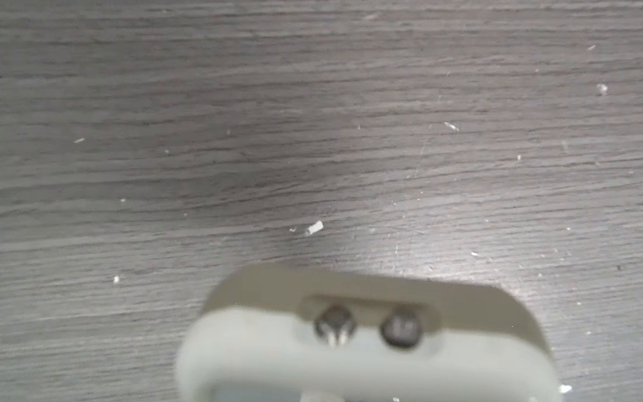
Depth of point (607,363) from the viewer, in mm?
Approximately 179 millimeters.
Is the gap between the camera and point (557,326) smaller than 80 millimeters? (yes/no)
No
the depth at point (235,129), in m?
Estimated at 0.144 meters.
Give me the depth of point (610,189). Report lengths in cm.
The camera is 15.9 centimeters from point (610,189).
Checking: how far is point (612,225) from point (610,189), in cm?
It's about 1.5 centimeters.
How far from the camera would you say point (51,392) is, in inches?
Somewhere near 6.4 inches.
